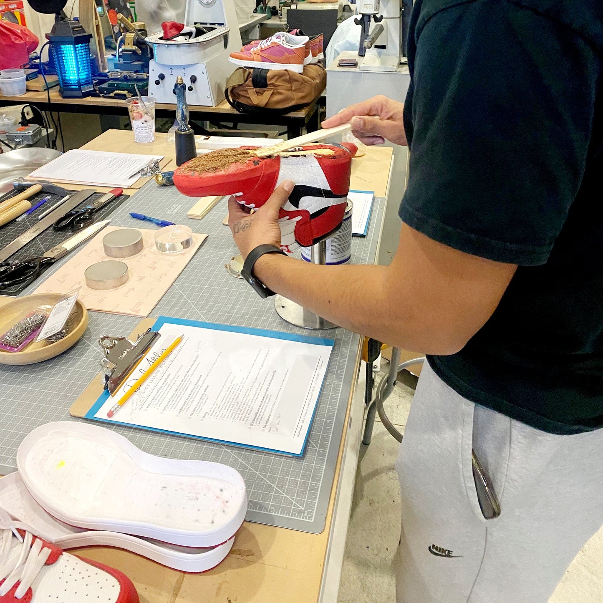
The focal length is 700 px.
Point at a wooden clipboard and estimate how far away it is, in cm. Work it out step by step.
Location: (107, 187)
Endpoints: (26, 180), (171, 161)
Size in pixels = √((171 - 26)² + (180 - 161)²) = 146 px
Real size ≈ 28.3 cm
Distance = focal length × real size / size in pixels = 700 × 28.3 / 146 = 135.7 cm
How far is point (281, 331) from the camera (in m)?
0.963
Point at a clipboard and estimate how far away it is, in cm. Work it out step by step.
Location: (96, 185)
Endpoints: (25, 176), (164, 170)
Size in pixels = √((164 - 25)² + (176 - 170)²) = 139 px
Real size ≈ 27.0 cm
Distance = focal length × real size / size in pixels = 700 × 27.0 / 139 = 136.0 cm
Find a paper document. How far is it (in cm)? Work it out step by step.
Location: (227, 386)
Endpoints: (97, 401), (321, 383)
Size in pixels = √((321 - 97)² + (401 - 383)²) = 225 px
Real size ≈ 28.3 cm
Distance = focal length × real size / size in pixels = 700 × 28.3 / 225 = 88.0 cm
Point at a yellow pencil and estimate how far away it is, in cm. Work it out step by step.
Location: (145, 375)
Endpoints: (108, 417), (182, 335)
Size in pixels = √((182 - 108)² + (417 - 335)²) = 110 px
Real size ≈ 14.1 cm
Distance = focal length × real size / size in pixels = 700 × 14.1 / 110 = 89.7 cm
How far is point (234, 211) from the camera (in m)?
0.903
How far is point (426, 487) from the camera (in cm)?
82.5
